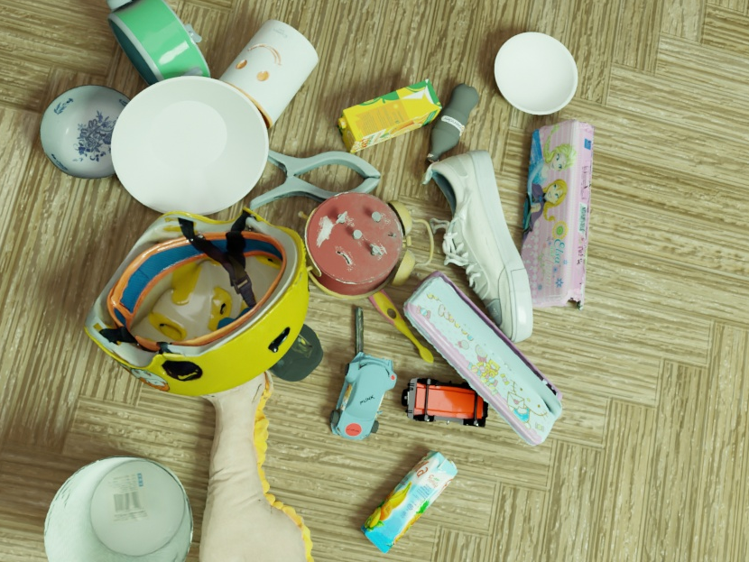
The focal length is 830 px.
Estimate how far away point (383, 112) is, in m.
0.998
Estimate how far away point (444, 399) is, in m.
0.946
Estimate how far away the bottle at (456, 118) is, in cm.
104.2
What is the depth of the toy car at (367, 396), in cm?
94.3
